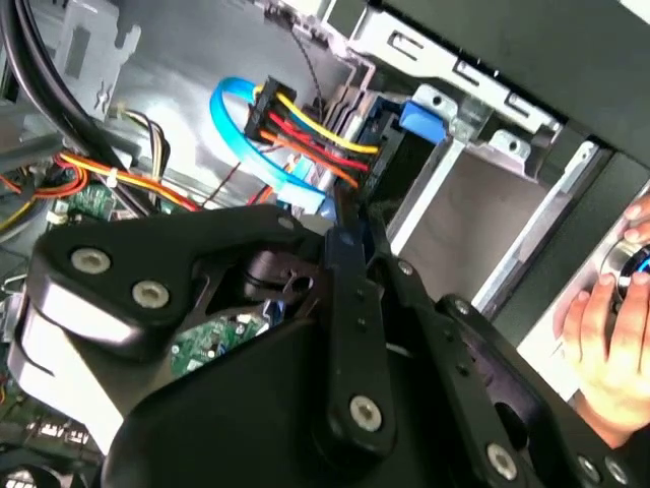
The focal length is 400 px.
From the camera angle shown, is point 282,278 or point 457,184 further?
point 457,184

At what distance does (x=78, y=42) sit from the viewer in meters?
0.21

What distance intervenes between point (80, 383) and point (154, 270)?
0.02m

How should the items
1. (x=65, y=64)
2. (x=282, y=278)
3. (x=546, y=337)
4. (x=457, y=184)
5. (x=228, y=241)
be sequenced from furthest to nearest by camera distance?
(x=546, y=337)
(x=457, y=184)
(x=65, y=64)
(x=282, y=278)
(x=228, y=241)

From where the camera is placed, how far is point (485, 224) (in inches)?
8.60

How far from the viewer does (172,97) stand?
0.931ft

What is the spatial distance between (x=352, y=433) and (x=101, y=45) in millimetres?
242

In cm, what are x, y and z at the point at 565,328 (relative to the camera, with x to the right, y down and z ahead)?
(22.8, 8.2, 37.6)

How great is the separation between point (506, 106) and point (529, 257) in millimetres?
61

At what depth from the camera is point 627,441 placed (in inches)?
16.76

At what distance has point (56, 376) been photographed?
2.86 inches

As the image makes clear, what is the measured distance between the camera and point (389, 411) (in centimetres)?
6.7

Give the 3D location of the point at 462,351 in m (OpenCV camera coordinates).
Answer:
(0.031, 0.024, 0.089)

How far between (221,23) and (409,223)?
20.1 centimetres

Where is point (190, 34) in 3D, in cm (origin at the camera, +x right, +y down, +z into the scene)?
(-9.0, -14.0, 26.9)

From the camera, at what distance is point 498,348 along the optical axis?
0.341 ft

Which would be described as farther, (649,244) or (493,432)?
(649,244)

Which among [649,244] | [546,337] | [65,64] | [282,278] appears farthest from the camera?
[546,337]

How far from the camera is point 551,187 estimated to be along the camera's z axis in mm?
152

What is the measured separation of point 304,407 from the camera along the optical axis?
0.07 meters

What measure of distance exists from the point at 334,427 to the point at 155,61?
287mm

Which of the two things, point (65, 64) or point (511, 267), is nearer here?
point (511, 267)
